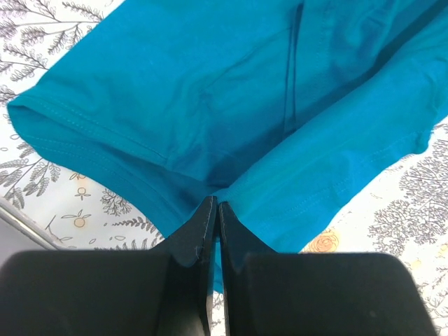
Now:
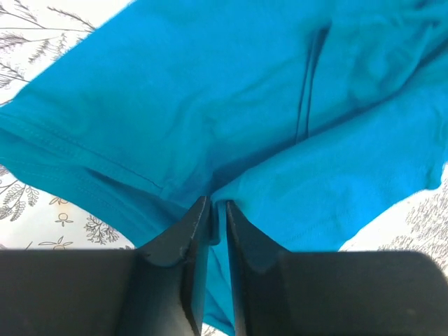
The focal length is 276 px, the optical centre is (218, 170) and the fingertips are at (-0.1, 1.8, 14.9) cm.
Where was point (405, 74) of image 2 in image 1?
[380, 40]
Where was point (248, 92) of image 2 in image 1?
[237, 67]
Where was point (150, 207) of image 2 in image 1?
[158, 177]
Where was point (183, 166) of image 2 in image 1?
[185, 136]
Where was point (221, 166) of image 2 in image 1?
[219, 135]
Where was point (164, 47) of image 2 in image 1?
[163, 30]
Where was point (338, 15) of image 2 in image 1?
out of view
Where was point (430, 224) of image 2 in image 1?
[425, 188]
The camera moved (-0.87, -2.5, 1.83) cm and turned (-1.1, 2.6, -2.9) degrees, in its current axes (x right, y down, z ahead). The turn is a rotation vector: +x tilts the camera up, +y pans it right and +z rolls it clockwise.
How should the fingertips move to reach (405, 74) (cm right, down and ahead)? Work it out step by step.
In image 1: (380, 40)
Lens distortion: small
With the camera's turn undone = (380, 40) rotated by (1.1, -2.6, 2.9) degrees = (371, 45)
Shift in x = 371 - 405 = -34 px
Pixels from centre = 371 - 218 = 153 px
Depth = (focal length * move right - pixels from centre * move ahead) / shift = (276 * (-0.87) - 153 * 1.83) / (-34) = (-240.12 - 279.99) / (-34) = -520.11 / (-34) = 15.3 cm
Right of the camera ~ 10.6 cm
Down from the camera ~ -5.4 cm
Offset = (right, down, depth) - fingertips = (10.6, -5.4, 15.3) - (-0.1, 1.8, 14.9) = (10.7, -7.2, 0.4) cm
Would closing now pinch that exact spot? no
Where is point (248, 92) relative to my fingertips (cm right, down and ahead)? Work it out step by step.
In image 1: (237, 67)
Lens distortion: small
With the camera's turn undone = (237, 67) rotated by (1.1, -2.6, 2.9) degrees = (230, 62)
Shift in y = 62 - 92 = -30 px
Pixels from centre = 62 - 170 = -108 px
Depth = (focal length * move down - pixels from centre * move ahead) / shift = (276 * (-2.5) - (-108) * 1.83) / (-30) = (-690 - (-197.64)) / (-30) = -492.36 / (-30) = 16.4 cm
Right of the camera = (x - centre x) * depth / focal length = (248 - 218) * 16.4 / 276 = 1.8 cm
Down from the camera = (y - centre y) * depth / focal length = (92 - 170) * 16.4 / 276 = -4.6 cm
Offset = (right, down, depth) - fingertips = (1.8, -4.6, 16.4) - (-0.1, 1.8, 14.9) = (1.9, -6.4, 1.5) cm
Would closing now pinch that exact spot? no
